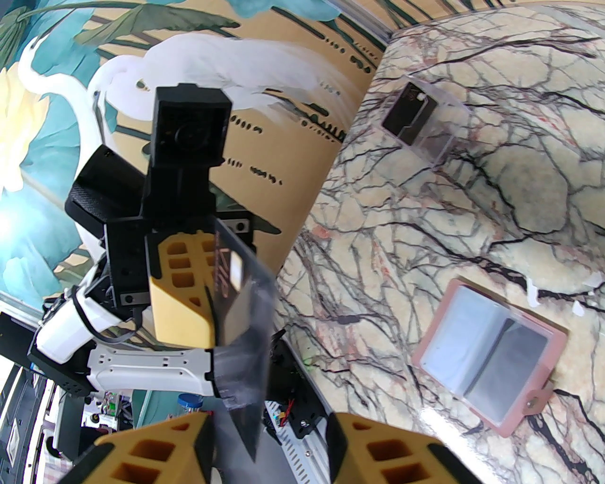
The gripper needs to line up with the black credit card at (414,106); what side-to-side move does that take? Right 20.0 cm
